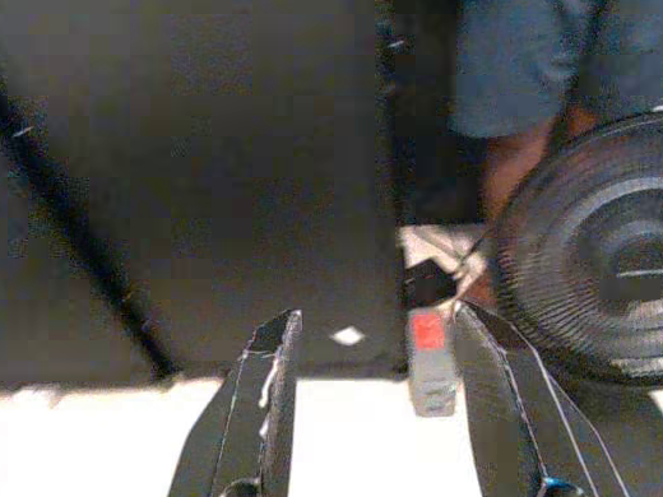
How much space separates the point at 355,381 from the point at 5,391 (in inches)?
28.45

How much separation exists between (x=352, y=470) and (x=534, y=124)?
2.161 feet

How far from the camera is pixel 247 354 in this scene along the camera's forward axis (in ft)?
0.307

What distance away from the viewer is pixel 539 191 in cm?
56.0

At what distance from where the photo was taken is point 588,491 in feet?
0.221

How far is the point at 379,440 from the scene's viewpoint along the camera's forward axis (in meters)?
0.958

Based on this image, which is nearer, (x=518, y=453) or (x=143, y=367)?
(x=518, y=453)

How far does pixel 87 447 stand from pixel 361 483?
0.556 m

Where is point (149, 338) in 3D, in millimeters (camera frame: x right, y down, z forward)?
(-322, 159, 929)

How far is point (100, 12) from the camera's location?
1.722 ft

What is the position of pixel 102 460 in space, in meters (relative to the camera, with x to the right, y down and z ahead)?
(-0.445, 0.413, 1.021)

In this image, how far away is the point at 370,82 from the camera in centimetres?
56.9

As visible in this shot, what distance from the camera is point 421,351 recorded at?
932 millimetres

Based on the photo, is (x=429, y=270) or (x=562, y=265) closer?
(x=562, y=265)

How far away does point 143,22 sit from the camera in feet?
1.741

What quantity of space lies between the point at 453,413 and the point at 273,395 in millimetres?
950

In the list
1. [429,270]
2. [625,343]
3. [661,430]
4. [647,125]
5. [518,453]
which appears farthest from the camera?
[429,270]

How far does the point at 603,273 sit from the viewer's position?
1.950 feet

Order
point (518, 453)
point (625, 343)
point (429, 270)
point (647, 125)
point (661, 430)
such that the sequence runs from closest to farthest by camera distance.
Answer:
1. point (518, 453)
2. point (647, 125)
3. point (625, 343)
4. point (661, 430)
5. point (429, 270)

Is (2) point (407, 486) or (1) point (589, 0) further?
(2) point (407, 486)

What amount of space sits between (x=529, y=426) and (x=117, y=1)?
0.572m

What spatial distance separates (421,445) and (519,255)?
0.492 metres

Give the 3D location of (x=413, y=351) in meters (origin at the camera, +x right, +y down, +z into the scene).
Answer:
(0.147, 0.183, 0.933)
